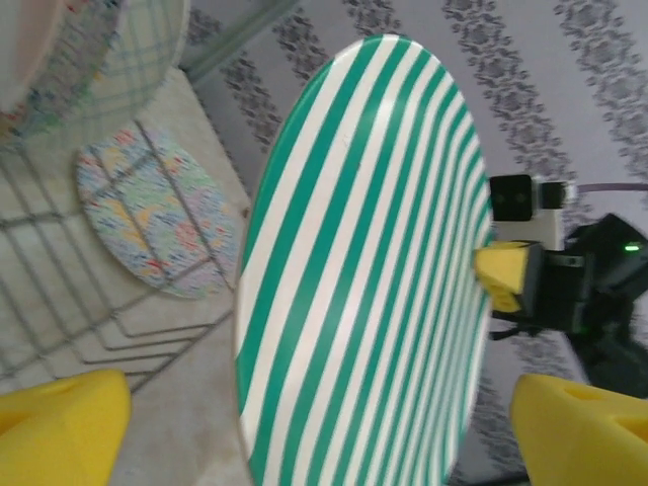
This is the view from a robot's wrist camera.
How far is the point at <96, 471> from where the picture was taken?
82 mm

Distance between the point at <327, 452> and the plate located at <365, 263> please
75 mm

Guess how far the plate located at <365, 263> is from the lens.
169 mm

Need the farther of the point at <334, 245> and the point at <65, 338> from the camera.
the point at <65, 338>

